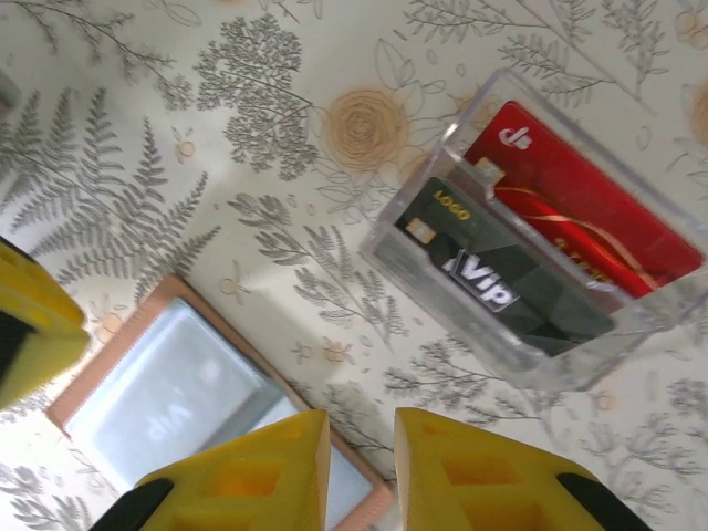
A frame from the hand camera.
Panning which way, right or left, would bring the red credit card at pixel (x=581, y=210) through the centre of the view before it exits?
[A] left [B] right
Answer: [B]
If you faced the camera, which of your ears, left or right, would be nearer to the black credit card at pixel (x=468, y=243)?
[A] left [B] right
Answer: [A]
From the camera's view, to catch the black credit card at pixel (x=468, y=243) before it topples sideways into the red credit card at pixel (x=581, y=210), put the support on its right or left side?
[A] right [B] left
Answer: [A]
